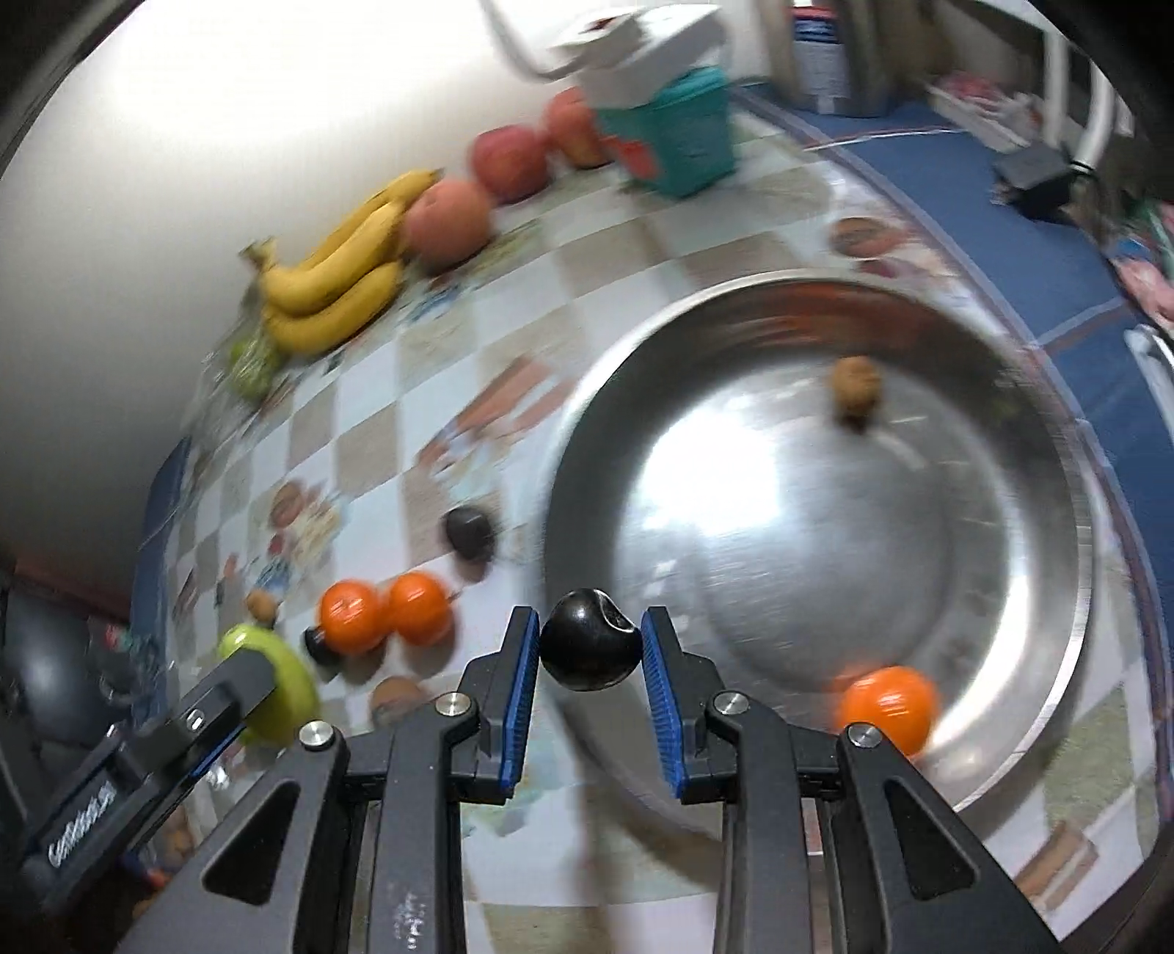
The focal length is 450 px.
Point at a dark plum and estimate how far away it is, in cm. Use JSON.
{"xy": [587, 650], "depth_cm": 11.1}
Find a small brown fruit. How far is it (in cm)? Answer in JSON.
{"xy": [855, 384], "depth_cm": 15.2}
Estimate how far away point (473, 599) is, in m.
0.209
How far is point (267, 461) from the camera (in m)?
0.331
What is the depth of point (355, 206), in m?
0.337
